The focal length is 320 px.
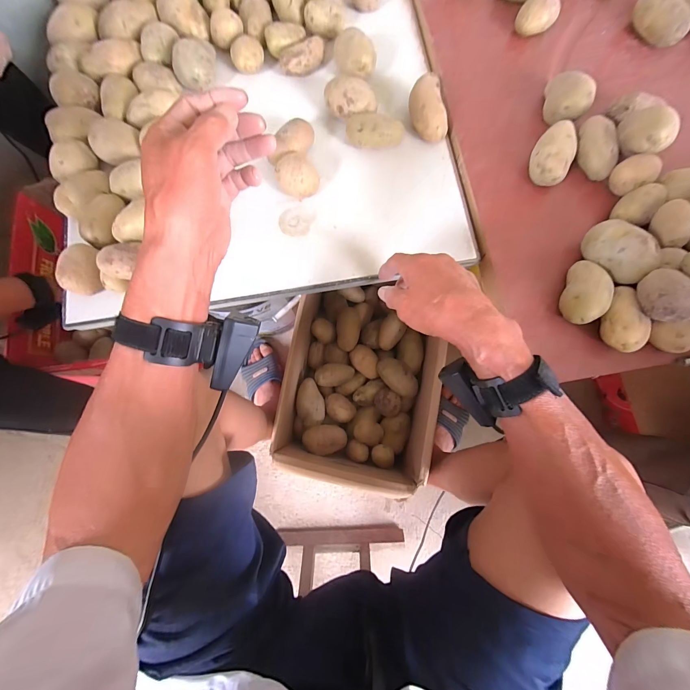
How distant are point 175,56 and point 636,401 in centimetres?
102.8

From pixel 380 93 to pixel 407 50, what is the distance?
0.100 m

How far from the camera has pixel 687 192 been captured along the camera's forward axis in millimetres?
408

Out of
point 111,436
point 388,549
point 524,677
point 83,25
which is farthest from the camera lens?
point 388,549

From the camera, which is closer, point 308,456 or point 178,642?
point 178,642

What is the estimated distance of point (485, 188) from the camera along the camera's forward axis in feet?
1.559

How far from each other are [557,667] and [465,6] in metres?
0.890

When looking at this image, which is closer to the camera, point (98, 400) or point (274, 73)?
point (98, 400)

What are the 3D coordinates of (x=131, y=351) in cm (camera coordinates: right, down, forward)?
(-16.2, 0.5, 24.2)

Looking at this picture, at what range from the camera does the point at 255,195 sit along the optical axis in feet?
1.562

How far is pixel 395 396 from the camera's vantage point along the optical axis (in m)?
0.655

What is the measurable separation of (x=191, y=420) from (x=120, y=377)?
0.066m

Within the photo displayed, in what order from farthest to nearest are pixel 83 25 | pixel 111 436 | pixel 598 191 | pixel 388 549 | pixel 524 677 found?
pixel 388 549
pixel 83 25
pixel 598 191
pixel 524 677
pixel 111 436

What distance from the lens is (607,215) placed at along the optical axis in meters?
0.437

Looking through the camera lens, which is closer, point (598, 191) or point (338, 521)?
point (598, 191)

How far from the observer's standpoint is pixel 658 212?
1.324 feet

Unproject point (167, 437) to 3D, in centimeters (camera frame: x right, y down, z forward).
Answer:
(-14.6, 7.6, 26.3)

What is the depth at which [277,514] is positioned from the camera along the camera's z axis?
2.515ft

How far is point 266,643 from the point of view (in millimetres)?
360

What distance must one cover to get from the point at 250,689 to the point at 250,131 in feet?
1.733

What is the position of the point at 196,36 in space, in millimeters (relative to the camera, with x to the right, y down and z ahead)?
(-235, -487, 504)

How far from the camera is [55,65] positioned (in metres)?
0.481

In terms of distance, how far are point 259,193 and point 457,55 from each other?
0.383 m
